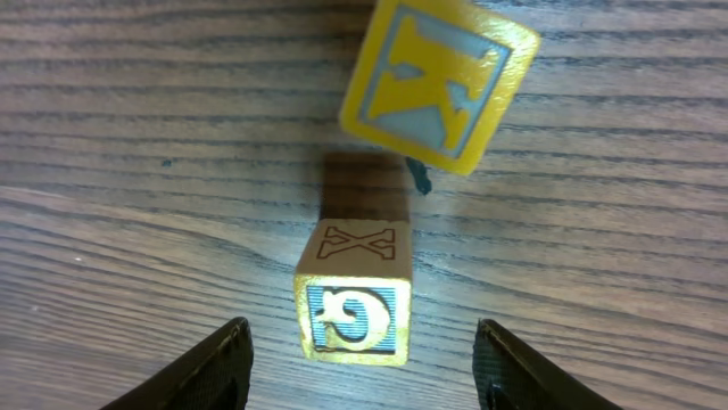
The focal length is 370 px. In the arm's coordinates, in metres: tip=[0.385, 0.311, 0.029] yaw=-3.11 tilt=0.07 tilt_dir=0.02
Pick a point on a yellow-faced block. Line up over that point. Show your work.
Yellow-faced block: at (446, 56)
Spot straight below the gripper: (360, 331)
Offset right in the picture ~ 0.015 m
Offset up in the picture ~ 0.068 m
Picture right, in the arm's axes = (cos(yaw), sin(yaw)) = (cos(-3.11), sin(-3.11)) = (-1.000, -0.032)
Picture up, in the arm's axes = (-sin(yaw), cos(yaw)) = (0.032, -1.000)
Move = offset right * picture right + offset up * picture up = 0.015 * (-1.000, -0.032) + 0.068 * (0.032, -1.000) = (-0.013, -0.068) m
Goal = tip + move = (0.385, 0.311) + (-0.013, -0.068) = (0.372, 0.243) m
Distance to move = sqrt((-0.013)**2 + (-0.068)**2) = 0.069 m
Lined up before moving (within 0.02 m)? 0.069 >= 0.02, so no
